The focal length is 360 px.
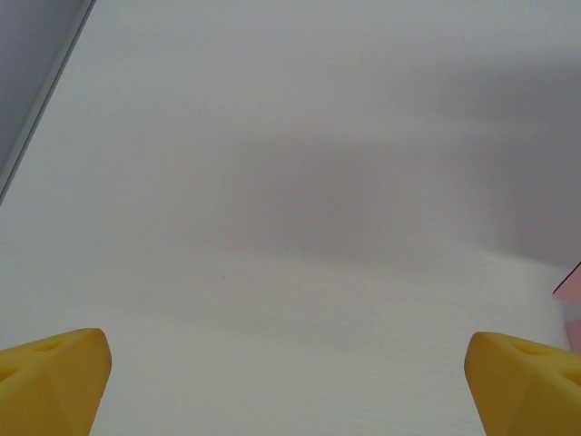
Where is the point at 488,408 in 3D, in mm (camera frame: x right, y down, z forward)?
(48, 46, 84)

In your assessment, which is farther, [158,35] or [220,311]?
[158,35]

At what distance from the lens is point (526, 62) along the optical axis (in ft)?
0.953

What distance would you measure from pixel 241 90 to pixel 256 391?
0.820 ft

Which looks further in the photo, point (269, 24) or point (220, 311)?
point (269, 24)

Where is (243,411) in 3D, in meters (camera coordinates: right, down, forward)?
(-0.029, 0.128, 0.235)

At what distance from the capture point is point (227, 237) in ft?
0.916

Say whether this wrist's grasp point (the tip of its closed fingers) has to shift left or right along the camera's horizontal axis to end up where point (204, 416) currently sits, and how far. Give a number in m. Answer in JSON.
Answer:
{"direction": "left", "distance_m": 0.058}

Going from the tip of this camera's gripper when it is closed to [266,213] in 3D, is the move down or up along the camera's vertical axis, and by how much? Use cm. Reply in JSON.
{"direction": "up", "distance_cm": 3.8}

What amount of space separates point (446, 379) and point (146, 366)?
20.5 centimetres

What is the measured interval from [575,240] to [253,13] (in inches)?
13.32

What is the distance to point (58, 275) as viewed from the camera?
292 millimetres

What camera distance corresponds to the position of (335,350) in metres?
0.240

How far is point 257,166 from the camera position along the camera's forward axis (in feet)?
0.972

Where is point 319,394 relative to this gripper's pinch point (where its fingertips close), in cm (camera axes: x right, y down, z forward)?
(1.9, 8.1, 13.9)

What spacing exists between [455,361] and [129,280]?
0.242m

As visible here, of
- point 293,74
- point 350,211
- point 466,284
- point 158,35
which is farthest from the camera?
point 158,35

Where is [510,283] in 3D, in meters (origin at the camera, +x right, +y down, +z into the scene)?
(0.150, 0.044, 0.237)

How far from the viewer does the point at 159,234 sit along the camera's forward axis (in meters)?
0.289

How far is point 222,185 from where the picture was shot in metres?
0.295

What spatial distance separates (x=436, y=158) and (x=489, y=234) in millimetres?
69

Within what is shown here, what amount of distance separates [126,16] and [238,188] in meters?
0.252

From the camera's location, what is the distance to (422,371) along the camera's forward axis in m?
0.227

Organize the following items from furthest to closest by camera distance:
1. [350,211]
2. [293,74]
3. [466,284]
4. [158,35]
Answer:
[158,35] → [293,74] → [350,211] → [466,284]

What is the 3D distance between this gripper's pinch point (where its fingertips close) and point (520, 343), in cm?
5.4

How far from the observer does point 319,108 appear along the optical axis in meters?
0.306
